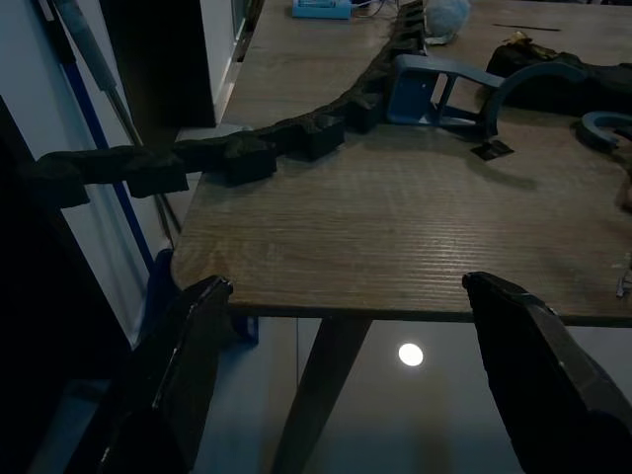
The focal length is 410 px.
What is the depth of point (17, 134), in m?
0.519
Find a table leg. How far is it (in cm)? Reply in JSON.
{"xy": [339, 341], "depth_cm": 39.0}
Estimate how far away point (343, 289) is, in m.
0.205
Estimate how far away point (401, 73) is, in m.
0.312
